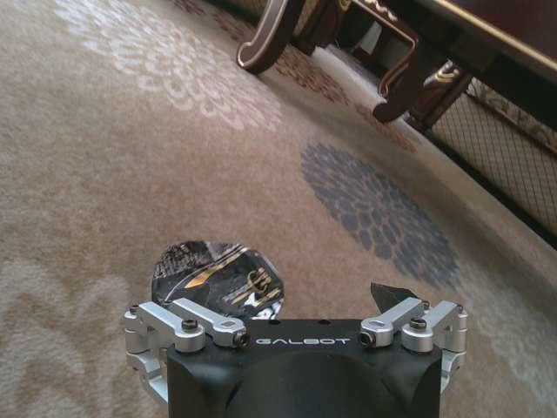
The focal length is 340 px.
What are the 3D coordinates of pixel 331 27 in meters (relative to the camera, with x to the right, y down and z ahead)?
(0.244, -0.793, 1.461)

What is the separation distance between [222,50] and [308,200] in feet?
1.80

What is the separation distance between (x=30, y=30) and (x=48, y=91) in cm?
14.1

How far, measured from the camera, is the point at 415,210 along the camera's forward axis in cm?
73.7

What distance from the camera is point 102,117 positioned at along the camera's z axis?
0.38 metres

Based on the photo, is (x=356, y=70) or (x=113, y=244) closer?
(x=113, y=244)

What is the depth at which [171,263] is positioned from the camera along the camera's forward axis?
244mm

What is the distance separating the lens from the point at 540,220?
1.34 meters

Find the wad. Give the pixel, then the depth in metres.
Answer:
(212, 277), 0.253 metres

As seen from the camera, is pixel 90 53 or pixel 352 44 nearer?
pixel 90 53

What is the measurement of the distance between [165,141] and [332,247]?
248 millimetres

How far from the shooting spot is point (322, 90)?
1155 mm

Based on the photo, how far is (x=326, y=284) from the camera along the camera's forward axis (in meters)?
0.38

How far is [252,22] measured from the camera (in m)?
1.32

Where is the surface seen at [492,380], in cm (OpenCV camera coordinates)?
(26.6, 20.8, 41.3)

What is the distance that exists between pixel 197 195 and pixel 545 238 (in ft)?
5.10

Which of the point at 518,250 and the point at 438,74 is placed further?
the point at 438,74

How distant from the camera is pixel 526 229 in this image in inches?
51.69
